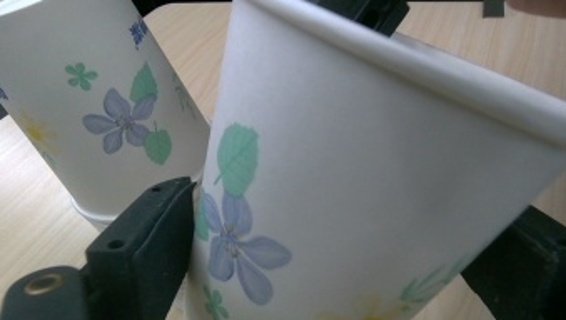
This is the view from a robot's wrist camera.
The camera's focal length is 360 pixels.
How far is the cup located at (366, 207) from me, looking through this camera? 5.0 centimetres or so.
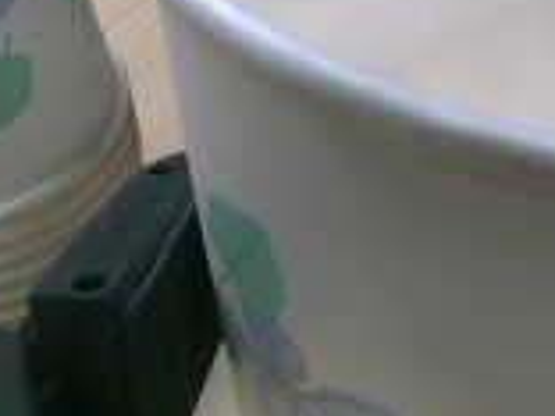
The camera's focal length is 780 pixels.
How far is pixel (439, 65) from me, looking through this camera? 9.1 centimetres or so.
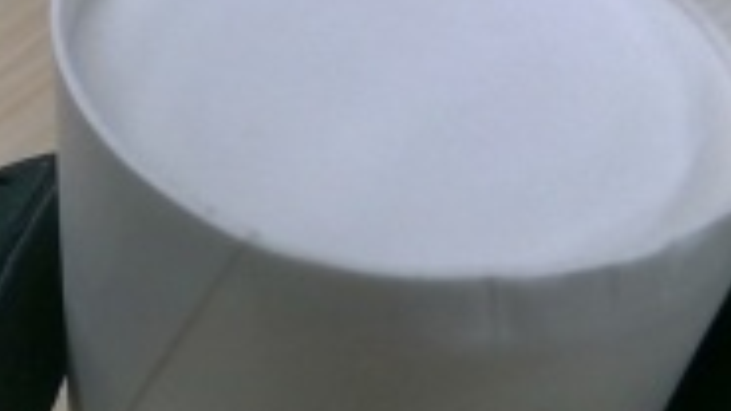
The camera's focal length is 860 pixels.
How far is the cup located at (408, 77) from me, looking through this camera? 6.8 centimetres or so.
